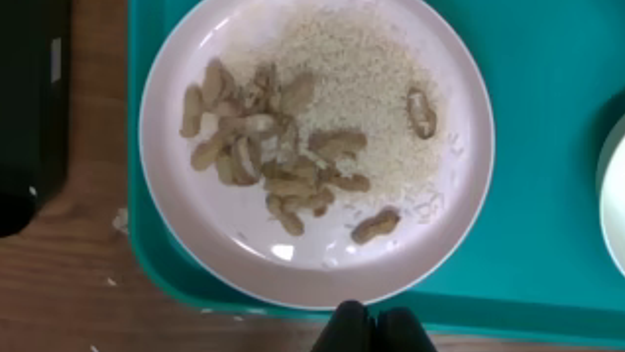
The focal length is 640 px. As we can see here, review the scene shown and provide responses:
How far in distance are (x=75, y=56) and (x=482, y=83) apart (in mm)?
223

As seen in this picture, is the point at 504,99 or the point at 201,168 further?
the point at 201,168

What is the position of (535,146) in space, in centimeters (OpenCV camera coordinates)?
(12.2, -1.6, 33.9)

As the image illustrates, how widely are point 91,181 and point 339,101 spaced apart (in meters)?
0.156

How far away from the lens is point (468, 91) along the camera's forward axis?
1.065 ft

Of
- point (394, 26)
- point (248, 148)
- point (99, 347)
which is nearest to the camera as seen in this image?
point (394, 26)

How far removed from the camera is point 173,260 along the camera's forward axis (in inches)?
15.18

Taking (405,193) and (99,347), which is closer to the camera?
(405,193)

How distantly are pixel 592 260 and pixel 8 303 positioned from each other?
13.68 inches

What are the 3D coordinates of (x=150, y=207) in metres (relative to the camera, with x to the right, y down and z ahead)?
(-0.090, 0.017, 0.376)

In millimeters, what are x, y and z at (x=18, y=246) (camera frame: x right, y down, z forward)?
(-173, 41, 403)

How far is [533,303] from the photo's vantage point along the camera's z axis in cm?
36.7

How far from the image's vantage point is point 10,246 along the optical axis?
40.4 centimetres

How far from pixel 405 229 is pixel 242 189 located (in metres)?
0.094

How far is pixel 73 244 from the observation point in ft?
1.305

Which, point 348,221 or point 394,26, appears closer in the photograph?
point 394,26

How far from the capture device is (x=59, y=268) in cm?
40.4

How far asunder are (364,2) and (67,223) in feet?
0.710

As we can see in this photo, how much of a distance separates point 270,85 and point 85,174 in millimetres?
126

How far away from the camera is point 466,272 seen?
0.368 meters

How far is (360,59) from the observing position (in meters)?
0.328

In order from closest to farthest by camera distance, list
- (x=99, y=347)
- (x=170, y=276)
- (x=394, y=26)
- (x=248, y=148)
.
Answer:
(x=394, y=26) → (x=248, y=148) → (x=170, y=276) → (x=99, y=347)

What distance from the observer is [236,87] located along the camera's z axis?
1.125ft
